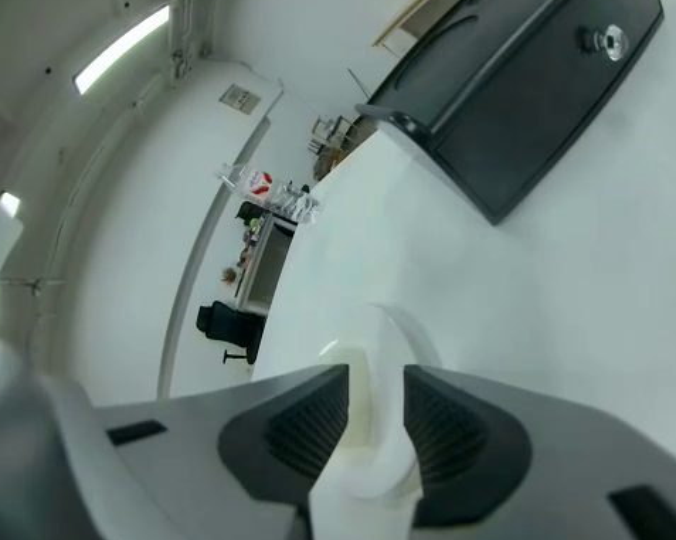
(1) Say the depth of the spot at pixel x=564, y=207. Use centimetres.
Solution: about 6.9 centimetres
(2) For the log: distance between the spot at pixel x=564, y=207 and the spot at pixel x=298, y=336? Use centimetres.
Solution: about 32.7 centimetres
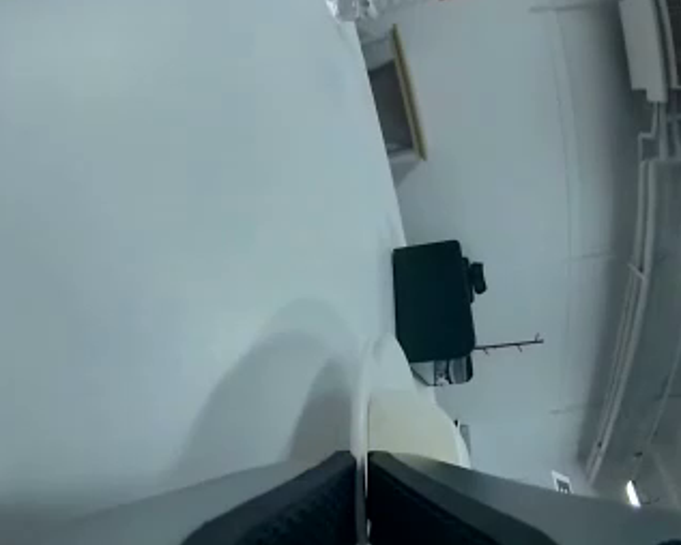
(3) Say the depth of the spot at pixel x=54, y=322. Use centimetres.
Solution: about 5.6 centimetres
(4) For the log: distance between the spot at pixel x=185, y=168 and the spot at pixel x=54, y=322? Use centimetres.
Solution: about 6.2 centimetres
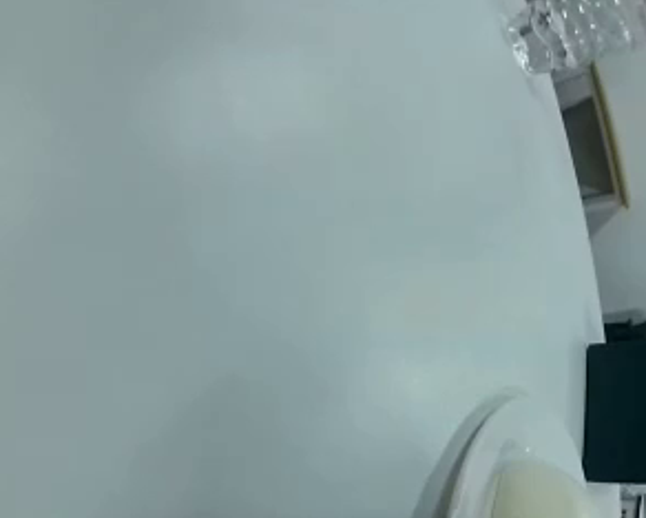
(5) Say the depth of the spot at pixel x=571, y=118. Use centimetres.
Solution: about 246.1 centimetres
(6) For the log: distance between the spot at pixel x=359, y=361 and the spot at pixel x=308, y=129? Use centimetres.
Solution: about 6.2 centimetres
